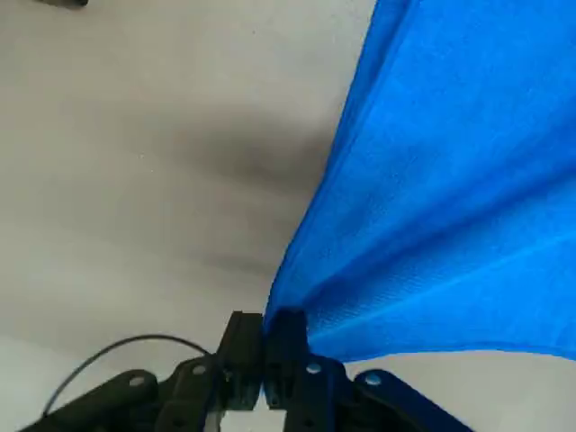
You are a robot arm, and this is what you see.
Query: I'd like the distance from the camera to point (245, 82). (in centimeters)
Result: About 21.9 centimeters.
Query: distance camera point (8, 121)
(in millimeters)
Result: About 245 millimeters.
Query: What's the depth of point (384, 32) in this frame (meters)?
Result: About 0.197 meters.
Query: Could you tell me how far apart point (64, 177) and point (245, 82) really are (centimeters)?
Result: About 15.6 centimeters.
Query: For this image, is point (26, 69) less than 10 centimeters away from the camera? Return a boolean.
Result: False
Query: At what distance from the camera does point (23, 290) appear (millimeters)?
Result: About 307 millimeters.
